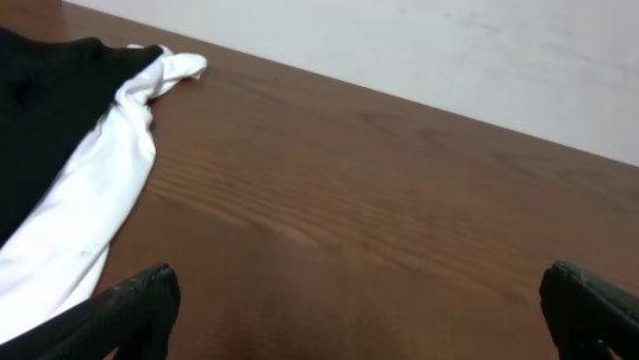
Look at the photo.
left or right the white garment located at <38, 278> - Left
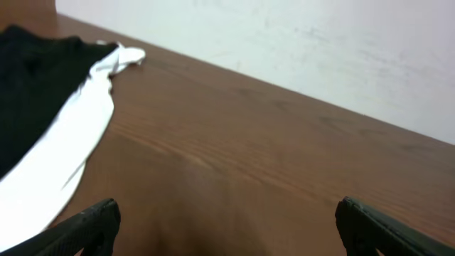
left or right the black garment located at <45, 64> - Left
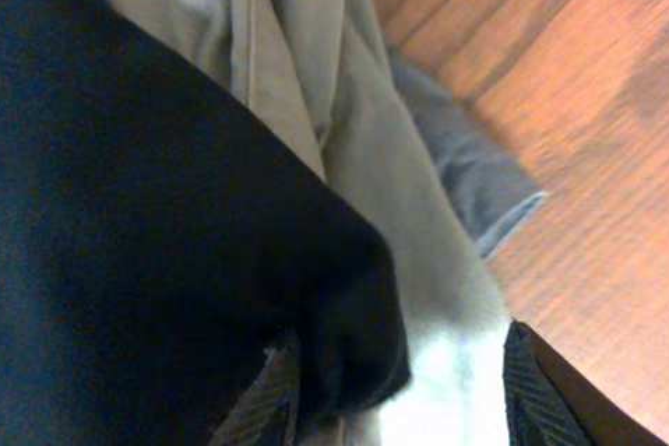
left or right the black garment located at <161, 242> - Left
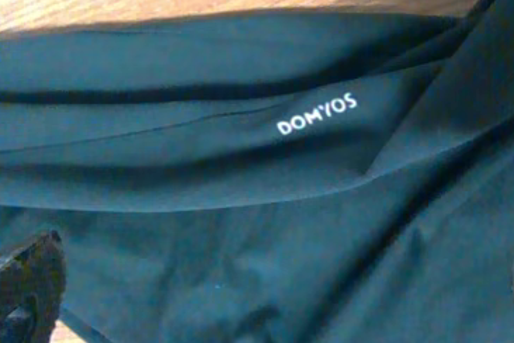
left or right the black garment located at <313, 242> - Right
